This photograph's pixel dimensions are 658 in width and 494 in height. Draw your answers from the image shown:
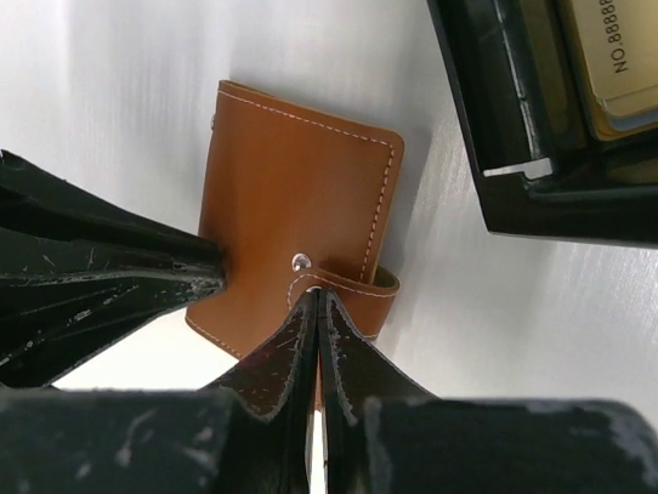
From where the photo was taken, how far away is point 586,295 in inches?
5.43

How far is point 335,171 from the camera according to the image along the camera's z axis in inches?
6.15

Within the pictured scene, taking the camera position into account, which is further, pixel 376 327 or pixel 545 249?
pixel 376 327

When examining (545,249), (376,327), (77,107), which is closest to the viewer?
(545,249)

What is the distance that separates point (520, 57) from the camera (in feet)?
0.31

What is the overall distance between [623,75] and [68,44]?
23.5cm

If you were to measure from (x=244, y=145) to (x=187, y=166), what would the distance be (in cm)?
4.3

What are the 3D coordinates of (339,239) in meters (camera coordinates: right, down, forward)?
(0.004, -0.003, 0.160)

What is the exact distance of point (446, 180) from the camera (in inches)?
5.94

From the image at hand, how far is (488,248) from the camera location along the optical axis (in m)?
0.15

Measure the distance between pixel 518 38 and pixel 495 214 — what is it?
3.8 cm

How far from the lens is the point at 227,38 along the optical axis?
180 millimetres

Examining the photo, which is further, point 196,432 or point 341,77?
point 341,77

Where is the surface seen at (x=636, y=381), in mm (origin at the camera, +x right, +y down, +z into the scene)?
(89, 39, 137)

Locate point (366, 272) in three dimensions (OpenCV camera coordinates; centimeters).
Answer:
(1.2, 0.8, 15.8)

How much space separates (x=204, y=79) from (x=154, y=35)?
0.107 feet

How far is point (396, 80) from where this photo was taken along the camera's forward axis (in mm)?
151

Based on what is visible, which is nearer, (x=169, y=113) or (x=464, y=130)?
(x=464, y=130)

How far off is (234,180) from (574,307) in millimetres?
124

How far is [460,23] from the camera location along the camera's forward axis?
10.6cm

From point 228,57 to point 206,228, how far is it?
68 mm

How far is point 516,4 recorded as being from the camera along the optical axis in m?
0.09

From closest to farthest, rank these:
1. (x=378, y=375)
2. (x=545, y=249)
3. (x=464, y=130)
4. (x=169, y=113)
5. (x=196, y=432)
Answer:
(x=196, y=432)
(x=378, y=375)
(x=464, y=130)
(x=545, y=249)
(x=169, y=113)
